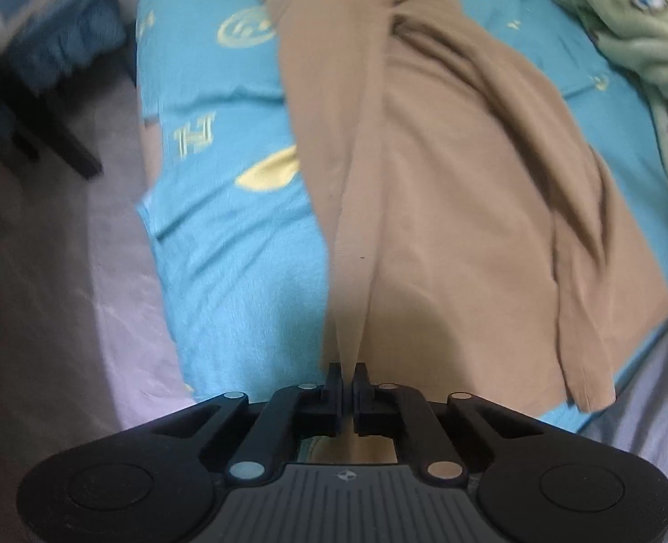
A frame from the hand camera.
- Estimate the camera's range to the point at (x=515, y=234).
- 19.8 cm
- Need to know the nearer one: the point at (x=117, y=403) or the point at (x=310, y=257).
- the point at (x=310, y=257)
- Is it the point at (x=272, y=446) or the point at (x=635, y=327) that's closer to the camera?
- the point at (x=272, y=446)
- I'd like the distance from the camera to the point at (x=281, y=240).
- 20.8 cm
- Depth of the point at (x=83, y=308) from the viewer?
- 60.4 cm
